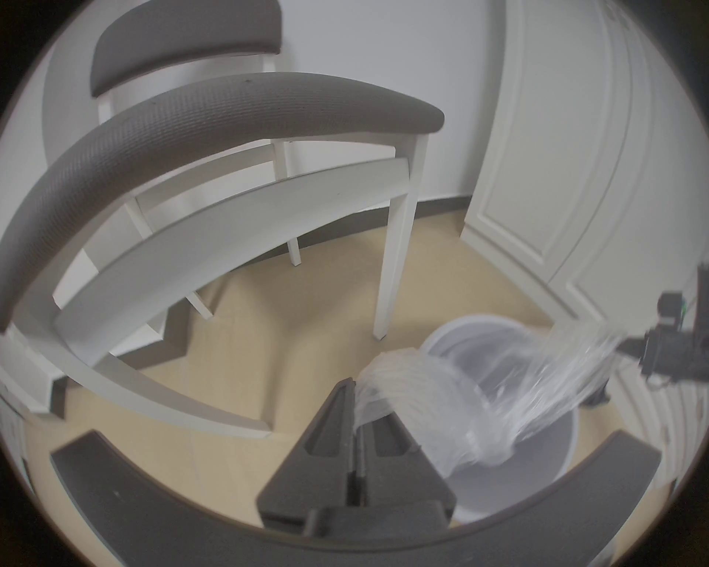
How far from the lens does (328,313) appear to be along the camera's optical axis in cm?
50.0

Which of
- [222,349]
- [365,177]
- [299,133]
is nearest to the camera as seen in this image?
[299,133]

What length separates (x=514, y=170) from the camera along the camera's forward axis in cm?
43.2

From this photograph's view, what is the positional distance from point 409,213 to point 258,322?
17.75 inches

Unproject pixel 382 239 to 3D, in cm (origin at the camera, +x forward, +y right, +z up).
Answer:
(74.2, 11.1, 17.6)

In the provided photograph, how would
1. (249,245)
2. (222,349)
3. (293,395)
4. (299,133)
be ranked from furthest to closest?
1. (222,349)
2. (293,395)
3. (249,245)
4. (299,133)

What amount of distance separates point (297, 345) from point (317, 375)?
89 mm

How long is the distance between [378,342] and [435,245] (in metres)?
0.49

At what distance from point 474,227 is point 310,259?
2.106 ft

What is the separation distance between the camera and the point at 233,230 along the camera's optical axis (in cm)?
9.6

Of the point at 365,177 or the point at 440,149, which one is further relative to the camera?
the point at 440,149

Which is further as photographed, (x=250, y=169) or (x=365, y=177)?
(x=250, y=169)

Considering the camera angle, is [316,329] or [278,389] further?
[316,329]

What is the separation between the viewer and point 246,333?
449 millimetres

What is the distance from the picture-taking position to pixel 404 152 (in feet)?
0.56

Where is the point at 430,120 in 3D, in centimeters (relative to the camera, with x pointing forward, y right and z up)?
(12.3, 6.4, 13.8)

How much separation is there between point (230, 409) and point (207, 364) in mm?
137

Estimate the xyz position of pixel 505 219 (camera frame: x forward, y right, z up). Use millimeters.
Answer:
(533, 519, 223)

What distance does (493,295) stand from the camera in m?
0.55

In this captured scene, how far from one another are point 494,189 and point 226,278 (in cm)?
97.6

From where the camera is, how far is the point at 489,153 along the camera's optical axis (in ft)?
1.58

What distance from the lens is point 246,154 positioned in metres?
0.33

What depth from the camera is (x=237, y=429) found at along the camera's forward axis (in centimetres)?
20.8
